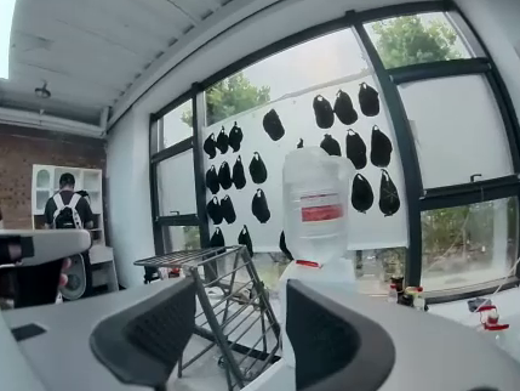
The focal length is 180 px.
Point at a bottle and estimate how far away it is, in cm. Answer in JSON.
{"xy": [316, 179], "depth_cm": 66.5}
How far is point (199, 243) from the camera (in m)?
1.871
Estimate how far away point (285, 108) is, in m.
1.362
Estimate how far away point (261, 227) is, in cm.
148.0
